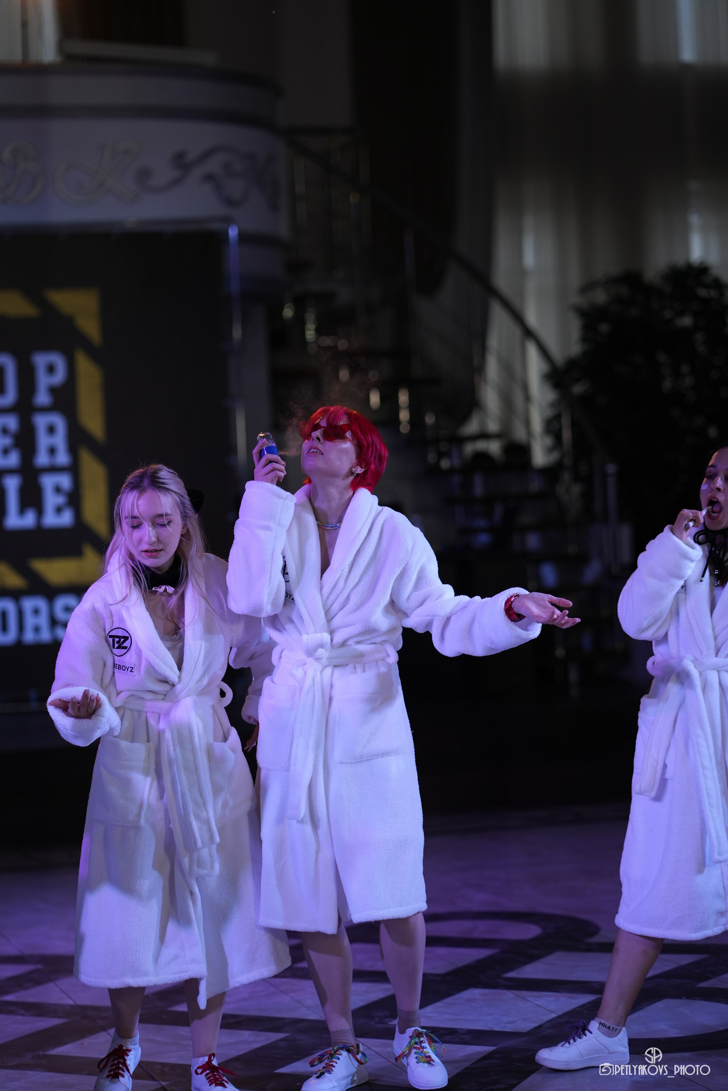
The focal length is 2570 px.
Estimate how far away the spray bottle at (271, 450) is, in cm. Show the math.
Edges: (270, 433), (278, 482)
Real size across the line of sight ≈ 12.0 cm
Size in the image = sqrt((278 - 270)^2 + (482 - 433)^2) = 50 px
Depth = focal length * real size / size in the image = 2570 * 12.0 / 50 = 616.8 cm
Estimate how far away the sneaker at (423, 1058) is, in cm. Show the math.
Edges: (412, 1027), (427, 1090)
Real size across the line of sight ≈ 16.5 cm
Size in the image = sqrt((427 - 412)^2 + (1090 - 1027)^2) = 65 px
Depth = focal length * real size / size in the image = 2570 * 16.5 / 65 = 652.4 cm
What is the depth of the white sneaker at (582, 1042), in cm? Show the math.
Edges: (535, 1054), (628, 1043)
Real size across the line of sight ≈ 23.6 cm
Size in the image = sqrt((628 - 535)^2 + (1054 - 1043)^2) = 94 px
Depth = focal length * real size / size in the image = 2570 * 23.6 / 94 = 645.2 cm
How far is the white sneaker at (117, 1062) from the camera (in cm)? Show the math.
Edges: (138, 1034), (128, 1090)
Real size across the line of sight ≈ 14.4 cm
Size in the image = sqrt((138 - 128)^2 + (1090 - 1034)^2) = 57 px
Depth = focal length * real size / size in the image = 2570 * 14.4 / 57 = 649.3 cm
